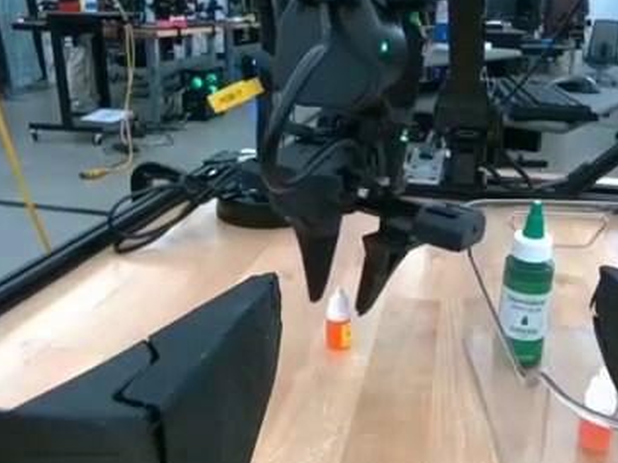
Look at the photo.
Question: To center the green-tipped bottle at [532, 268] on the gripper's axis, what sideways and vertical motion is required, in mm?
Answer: 93 mm right / 128 mm down

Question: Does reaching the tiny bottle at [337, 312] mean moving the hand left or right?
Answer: left

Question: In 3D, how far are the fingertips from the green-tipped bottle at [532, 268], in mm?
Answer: 292 mm

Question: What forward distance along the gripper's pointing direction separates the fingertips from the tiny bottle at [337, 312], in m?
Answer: 0.273 m

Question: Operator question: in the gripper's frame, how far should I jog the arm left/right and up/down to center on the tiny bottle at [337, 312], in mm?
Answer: 46 mm left / 181 mm down

